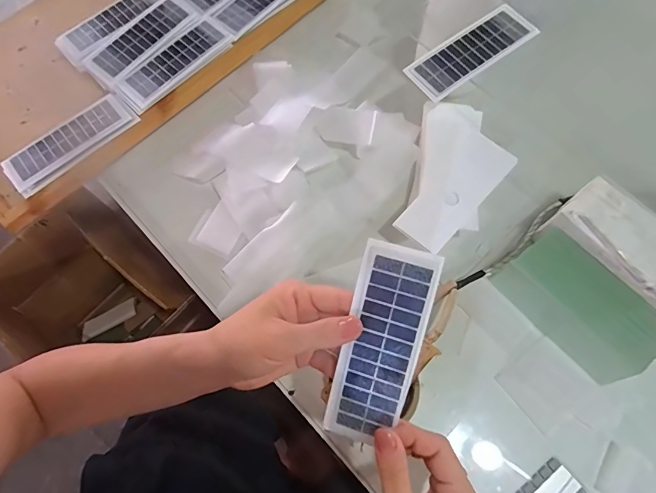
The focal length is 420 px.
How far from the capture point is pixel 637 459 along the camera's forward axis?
1.230ft

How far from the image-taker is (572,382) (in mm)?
399

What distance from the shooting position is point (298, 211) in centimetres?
45.8

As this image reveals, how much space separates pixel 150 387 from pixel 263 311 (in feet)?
0.40

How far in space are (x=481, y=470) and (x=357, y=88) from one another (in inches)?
17.28

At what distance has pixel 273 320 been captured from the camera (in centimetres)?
29.0

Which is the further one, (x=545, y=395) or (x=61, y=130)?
(x=61, y=130)

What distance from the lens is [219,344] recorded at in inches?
11.37

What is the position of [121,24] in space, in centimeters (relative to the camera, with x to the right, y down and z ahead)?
(-25.9, -27.8, 53.1)

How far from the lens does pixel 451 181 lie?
0.44m

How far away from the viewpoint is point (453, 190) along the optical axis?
43.7cm

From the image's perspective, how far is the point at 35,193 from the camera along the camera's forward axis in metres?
0.46

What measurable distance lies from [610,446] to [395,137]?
37.1 cm

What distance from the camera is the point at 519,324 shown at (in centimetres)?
42.1

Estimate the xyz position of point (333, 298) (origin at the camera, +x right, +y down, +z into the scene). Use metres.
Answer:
(0.004, 0.036, 0.295)

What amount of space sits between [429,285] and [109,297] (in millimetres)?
895

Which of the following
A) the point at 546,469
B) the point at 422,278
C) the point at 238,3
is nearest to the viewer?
the point at 422,278

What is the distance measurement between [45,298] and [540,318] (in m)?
0.85

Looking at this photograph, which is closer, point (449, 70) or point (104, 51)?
point (449, 70)

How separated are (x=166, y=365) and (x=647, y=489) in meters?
0.42

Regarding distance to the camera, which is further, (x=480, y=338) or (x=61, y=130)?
(x=61, y=130)

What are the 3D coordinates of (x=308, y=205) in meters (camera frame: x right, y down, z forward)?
(-0.021, -0.045, 0.461)

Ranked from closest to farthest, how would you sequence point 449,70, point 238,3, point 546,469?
point 546,469, point 449,70, point 238,3
